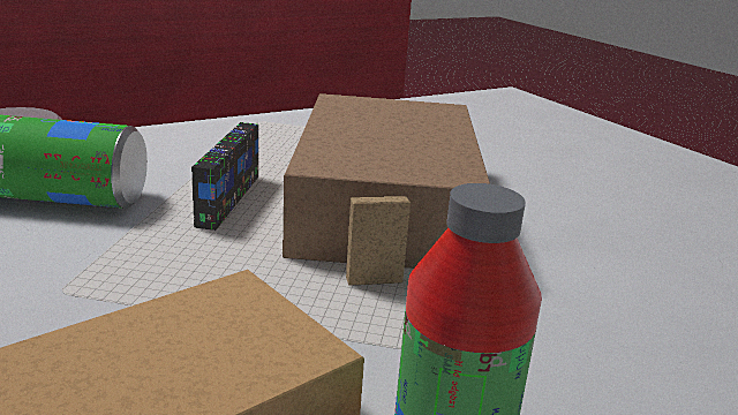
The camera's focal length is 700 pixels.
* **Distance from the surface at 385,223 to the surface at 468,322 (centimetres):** 19.5
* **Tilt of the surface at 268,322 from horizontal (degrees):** 0
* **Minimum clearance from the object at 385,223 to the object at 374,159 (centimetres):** 1.3
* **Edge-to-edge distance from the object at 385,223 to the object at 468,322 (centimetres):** 13.5
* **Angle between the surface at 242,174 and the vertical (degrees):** 0
